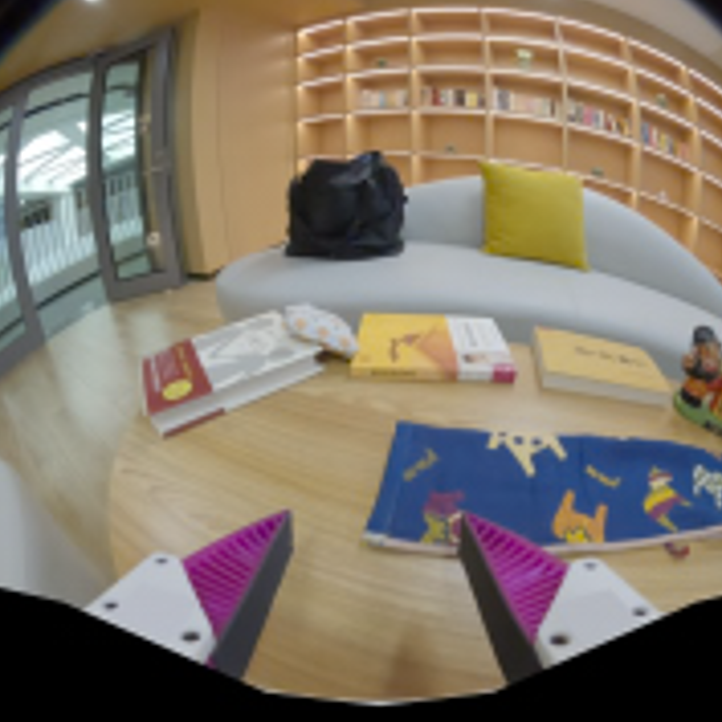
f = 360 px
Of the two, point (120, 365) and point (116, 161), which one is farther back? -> point (116, 161)
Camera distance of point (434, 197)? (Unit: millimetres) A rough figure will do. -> 1249 mm
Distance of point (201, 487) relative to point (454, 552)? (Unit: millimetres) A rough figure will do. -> 224 mm
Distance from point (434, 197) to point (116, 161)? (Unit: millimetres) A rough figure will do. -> 2481 mm
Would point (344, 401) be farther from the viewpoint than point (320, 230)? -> no
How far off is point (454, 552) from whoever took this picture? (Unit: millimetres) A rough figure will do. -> 226 mm
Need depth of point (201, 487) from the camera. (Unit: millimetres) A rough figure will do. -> 288 mm
